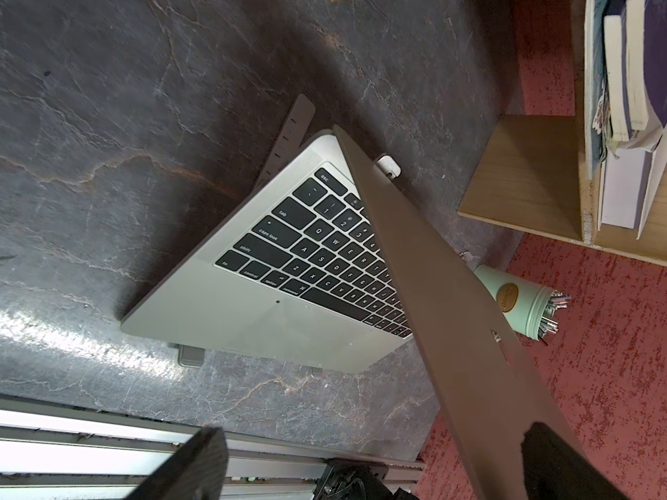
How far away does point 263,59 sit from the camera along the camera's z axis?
0.281 m

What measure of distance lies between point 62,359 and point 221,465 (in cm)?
21.7

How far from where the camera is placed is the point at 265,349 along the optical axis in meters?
0.330

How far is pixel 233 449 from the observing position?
0.376m

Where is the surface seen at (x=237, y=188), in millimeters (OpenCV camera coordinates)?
(-81, -50, 295)

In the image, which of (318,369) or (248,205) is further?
(318,369)

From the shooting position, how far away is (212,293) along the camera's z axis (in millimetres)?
250

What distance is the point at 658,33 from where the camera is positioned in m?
0.198

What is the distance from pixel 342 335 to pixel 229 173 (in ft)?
0.631

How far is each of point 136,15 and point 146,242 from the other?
14.0cm

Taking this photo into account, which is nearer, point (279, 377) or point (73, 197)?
point (73, 197)

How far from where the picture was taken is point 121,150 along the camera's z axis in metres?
0.238

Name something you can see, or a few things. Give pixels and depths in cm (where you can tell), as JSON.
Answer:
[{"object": "silver stand", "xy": [296, 124], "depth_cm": 30.9}, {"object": "laptop lid", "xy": [454, 309]}]

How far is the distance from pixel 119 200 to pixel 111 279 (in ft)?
0.178

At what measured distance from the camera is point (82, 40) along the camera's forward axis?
0.213 metres

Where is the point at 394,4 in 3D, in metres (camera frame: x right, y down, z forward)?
(0.069, -0.252, 0.354)

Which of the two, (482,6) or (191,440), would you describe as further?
(482,6)

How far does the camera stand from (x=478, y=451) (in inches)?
3.48
